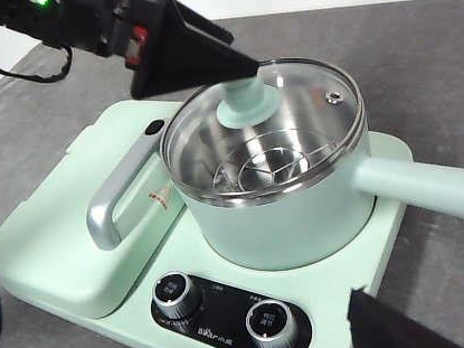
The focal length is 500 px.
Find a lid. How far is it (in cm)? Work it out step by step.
Location: (221, 166)
Endpoints: (172, 173), (358, 92)
Apparent size = √((358 - 172)² + (173 - 92)²) = 203 px
Actual size ≈ 14.9 cm
Depth = focal length × actual size / apparent size = 500 × 14.9 / 203 = 36.7 cm
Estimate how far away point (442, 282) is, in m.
0.397
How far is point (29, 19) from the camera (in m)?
0.306
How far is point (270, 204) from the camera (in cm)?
34.5
